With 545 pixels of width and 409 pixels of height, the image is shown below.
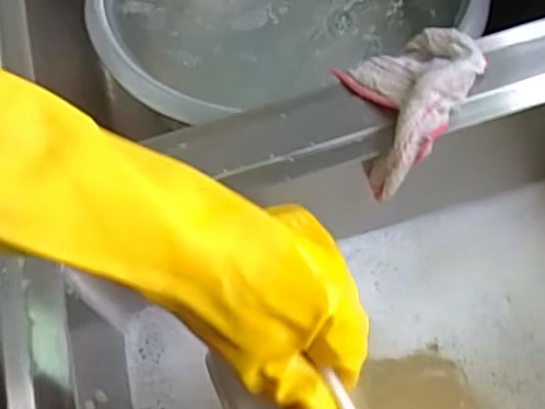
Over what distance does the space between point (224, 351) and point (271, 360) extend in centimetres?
2.2

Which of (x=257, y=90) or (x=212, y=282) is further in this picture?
(x=257, y=90)

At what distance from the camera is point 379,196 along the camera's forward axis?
50.1 cm

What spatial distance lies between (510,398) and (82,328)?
0.381 m

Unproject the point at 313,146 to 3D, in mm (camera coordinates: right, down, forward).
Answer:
(31, -44, 494)

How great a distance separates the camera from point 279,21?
2.198ft

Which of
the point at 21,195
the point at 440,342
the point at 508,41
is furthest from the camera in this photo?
the point at 440,342

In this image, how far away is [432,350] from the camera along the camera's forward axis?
0.573 meters

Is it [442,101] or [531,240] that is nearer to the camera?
[442,101]

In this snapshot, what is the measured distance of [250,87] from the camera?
24.45 inches

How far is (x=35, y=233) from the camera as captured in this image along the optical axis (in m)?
0.272

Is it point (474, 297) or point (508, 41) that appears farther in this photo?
point (474, 297)

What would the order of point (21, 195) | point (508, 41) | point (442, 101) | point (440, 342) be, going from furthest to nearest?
point (440, 342) → point (508, 41) → point (442, 101) → point (21, 195)

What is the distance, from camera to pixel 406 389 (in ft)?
1.840

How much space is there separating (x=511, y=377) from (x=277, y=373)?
1.073ft

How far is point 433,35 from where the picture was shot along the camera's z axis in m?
0.510

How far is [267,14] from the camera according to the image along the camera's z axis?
26.48 inches

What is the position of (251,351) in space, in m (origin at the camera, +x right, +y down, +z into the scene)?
(-0.010, 0.067, 0.298)

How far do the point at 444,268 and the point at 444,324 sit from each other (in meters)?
0.053

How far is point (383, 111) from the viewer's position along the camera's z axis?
1.645ft

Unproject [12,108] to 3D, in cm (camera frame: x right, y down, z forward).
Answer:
(-11.0, -4.1, 27.9)

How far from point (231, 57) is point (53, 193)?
401mm

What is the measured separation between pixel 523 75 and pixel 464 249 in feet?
0.594
